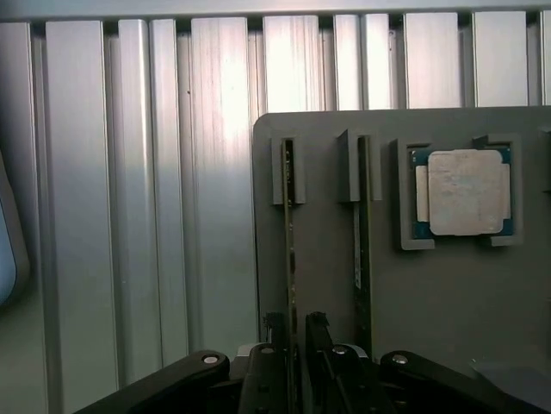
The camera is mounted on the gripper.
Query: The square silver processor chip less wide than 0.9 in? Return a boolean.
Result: false
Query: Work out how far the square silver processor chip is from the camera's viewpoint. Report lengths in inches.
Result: The square silver processor chip sits about 6.7 in away.
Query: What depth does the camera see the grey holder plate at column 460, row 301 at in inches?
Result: Estimated at 7.2 in.
